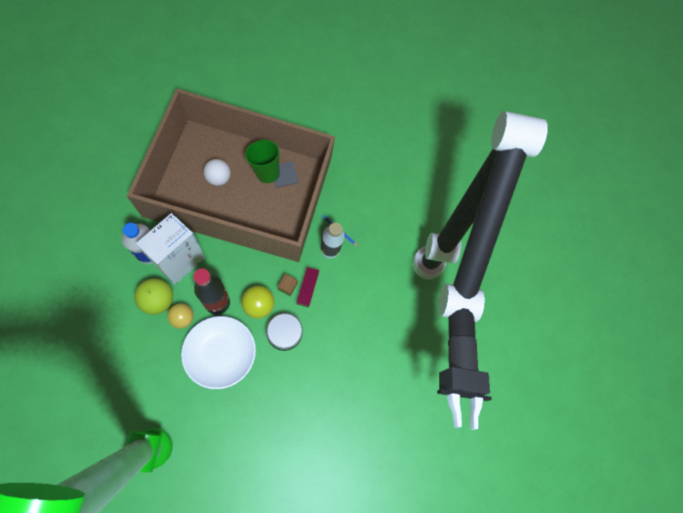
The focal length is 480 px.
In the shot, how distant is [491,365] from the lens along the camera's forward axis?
1.175m

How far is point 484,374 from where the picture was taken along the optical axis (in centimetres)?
81.0

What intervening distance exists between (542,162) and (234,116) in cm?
86.9

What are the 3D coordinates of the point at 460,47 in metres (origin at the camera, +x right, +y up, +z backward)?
(0.364, 0.642, -1.471)

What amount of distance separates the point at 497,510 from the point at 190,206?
3.338ft

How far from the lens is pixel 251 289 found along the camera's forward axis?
1105mm

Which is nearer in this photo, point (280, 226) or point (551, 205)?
point (280, 226)

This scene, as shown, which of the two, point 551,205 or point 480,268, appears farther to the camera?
point 551,205

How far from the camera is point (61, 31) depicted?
4.355 feet

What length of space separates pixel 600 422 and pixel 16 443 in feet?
4.328

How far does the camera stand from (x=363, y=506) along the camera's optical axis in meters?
1.047

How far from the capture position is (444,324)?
3.916 ft

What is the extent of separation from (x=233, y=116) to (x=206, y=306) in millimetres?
483

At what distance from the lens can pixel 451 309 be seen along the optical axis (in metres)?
0.855

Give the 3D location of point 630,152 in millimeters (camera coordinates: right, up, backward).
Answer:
(869, 311, -1423)

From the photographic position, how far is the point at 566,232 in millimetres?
1314

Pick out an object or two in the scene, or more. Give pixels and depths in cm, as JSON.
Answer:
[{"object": "can", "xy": [284, 331], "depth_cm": 111.0}, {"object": "bowl", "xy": [218, 353], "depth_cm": 110.9}, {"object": "block", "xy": [287, 284], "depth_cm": 114.5}, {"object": "box", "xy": [172, 248], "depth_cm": 100.2}]
